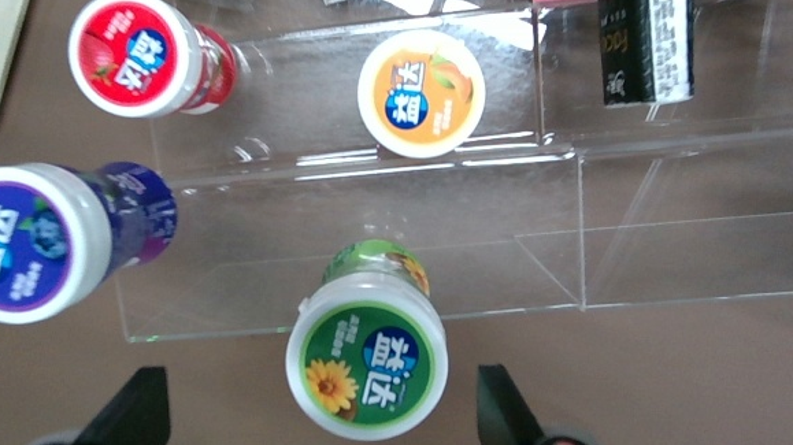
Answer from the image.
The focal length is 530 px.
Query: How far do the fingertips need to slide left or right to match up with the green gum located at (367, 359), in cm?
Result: 1.2 centimetres to the right
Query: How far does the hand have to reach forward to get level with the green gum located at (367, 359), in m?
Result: 0.019 metres
